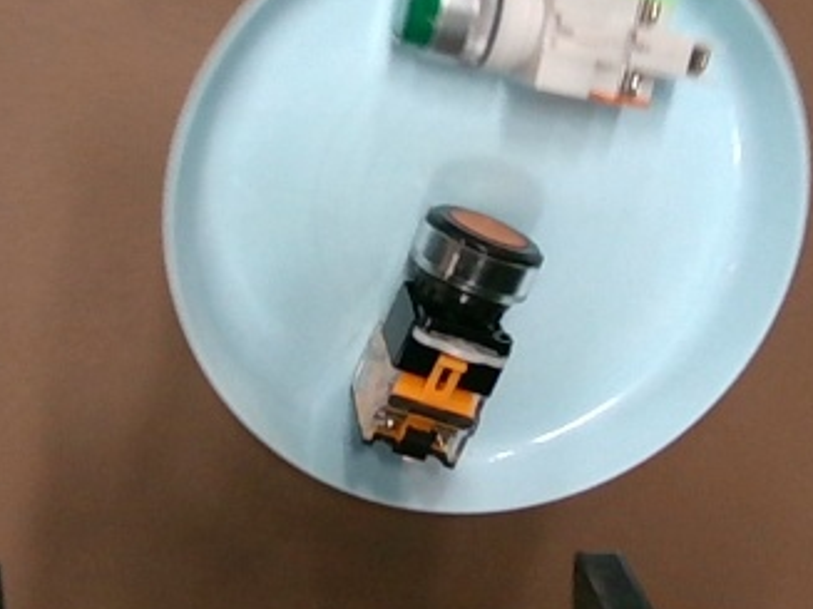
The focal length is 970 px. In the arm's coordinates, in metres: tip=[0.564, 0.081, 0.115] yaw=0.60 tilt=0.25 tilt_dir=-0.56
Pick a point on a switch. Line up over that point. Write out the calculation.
Switch: pixel (453, 329)
Spot straight below the gripper: (277, 296)
Error right in the image ≈ 0.047 m
Error up in the image ≈ -0.001 m
Image right, in the arm's axes = (cos(yaw), sin(yaw)) = (cos(0.60), sin(0.60)) = (0.825, 0.565)
Image up, in the arm's axes = (-sin(yaw), cos(yaw)) = (-0.565, 0.825)
Move = error right × image right + error up × image up = 0.047 × (0.825, 0.565) + (-0.001) × (-0.565, 0.825) = (0.039, 0.026) m
New position = tip + move = (0.564, 0.081) + (0.039, 0.026) = (0.603, 0.107) m
Length of the move = √(0.039² + 0.026²) = 0.047 m
Lined up before moving (within 0.02 m)? 0.047 ≥ 0.02, so no
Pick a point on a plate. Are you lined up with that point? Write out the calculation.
Plate: pixel (287, 180)
Spot straight below the gripper: (277, 296)
Error right in the image ≈ 0.004 m
Error up in the image ≈ 0.035 m
Image right, in the arm's axes = (cos(yaw), sin(yaw)) = (cos(0.60), sin(0.60)) = (0.825, 0.565)
Image up, in the arm's axes = (-sin(yaw), cos(yaw)) = (-0.565, 0.825)
Move = error right × image right + error up × image up = 0.004 × (0.825, 0.565) + 0.035 × (-0.565, 0.825) = (-0.016, 0.031) m
New position = tip + move = (0.564, 0.081) + (-0.016, 0.031) = (0.548, 0.112) m
Length of the move = √((-0.016)² + 0.031²) = 0.035 m
Lined up (within 0.02 m)? 0.035 ≥ 0.02, so no
